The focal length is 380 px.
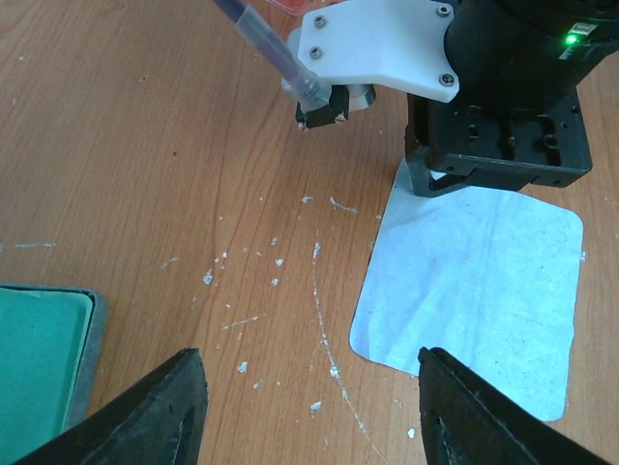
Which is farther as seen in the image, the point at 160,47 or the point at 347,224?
the point at 160,47

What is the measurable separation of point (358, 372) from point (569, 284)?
0.501 ft

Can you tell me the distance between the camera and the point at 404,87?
0.154 meters

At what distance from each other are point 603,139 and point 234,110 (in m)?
0.276

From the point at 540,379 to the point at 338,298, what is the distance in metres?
0.131

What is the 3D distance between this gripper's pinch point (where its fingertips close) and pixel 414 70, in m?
0.123

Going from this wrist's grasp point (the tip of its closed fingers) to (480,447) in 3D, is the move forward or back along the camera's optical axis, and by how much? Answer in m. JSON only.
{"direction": "back", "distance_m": 0.030}

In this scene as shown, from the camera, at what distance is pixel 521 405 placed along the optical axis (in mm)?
220

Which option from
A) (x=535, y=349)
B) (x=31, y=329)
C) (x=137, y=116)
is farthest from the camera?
(x=137, y=116)

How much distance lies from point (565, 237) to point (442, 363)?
0.229 meters

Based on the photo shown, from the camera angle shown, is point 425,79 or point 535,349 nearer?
point 425,79

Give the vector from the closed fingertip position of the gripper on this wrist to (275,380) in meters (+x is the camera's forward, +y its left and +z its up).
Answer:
(0.118, 0.019, -0.048)

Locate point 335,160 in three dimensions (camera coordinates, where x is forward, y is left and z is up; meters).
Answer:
(0.258, -0.020, 0.050)

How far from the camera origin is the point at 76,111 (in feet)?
0.831

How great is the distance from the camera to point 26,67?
10.25 inches

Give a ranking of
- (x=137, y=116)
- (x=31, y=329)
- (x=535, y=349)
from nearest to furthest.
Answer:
(x=31, y=329) < (x=535, y=349) < (x=137, y=116)

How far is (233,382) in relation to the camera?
0.693 feet

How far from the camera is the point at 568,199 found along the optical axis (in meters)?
0.265

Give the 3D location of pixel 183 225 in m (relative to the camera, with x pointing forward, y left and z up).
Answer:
(0.236, 0.077, 0.005)

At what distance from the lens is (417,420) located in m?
0.213

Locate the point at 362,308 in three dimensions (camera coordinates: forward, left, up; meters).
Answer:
(0.228, -0.034, -0.045)

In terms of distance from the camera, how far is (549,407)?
8.71 inches

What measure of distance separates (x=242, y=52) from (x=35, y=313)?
0.217m

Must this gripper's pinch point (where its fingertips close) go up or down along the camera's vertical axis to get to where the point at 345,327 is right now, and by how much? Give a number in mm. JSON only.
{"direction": "down", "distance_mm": 21}

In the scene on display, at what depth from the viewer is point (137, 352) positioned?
21.2cm
